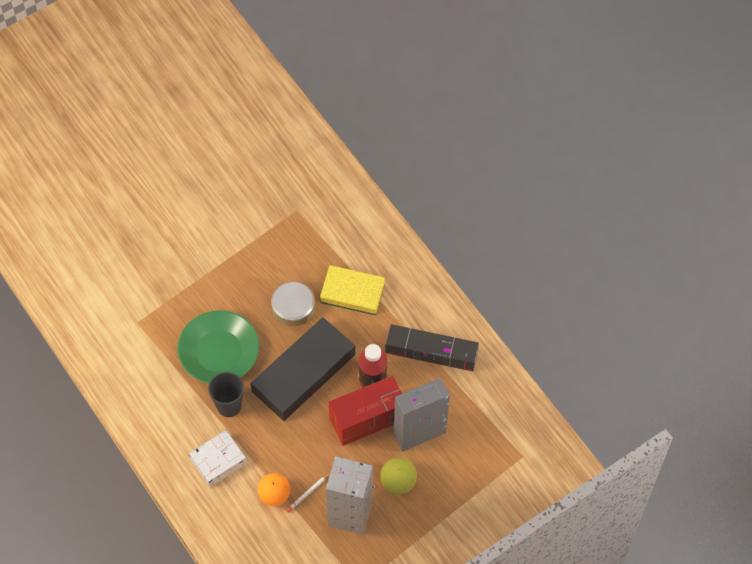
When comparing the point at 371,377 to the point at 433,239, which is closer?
the point at 371,377

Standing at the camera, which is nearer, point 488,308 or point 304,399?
point 304,399

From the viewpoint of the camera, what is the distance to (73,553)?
3.94 m

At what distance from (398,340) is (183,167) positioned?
60.1 centimetres

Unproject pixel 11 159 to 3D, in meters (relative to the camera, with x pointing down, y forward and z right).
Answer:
(-0.250, 3.694, -0.747)

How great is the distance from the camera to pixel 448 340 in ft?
11.37

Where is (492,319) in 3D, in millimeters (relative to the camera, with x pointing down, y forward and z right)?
(86, 4206, 271)

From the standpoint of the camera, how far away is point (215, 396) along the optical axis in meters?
3.42

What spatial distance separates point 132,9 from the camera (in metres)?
3.87

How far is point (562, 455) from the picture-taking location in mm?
3401

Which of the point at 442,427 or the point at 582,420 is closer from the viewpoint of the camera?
the point at 442,427

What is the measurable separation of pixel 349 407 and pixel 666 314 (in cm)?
113.4

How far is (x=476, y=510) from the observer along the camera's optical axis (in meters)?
3.35

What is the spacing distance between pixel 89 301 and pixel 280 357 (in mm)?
409

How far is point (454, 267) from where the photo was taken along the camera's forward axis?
4.27 m

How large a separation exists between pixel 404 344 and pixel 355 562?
433 millimetres

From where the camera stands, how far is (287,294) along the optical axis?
3515 millimetres

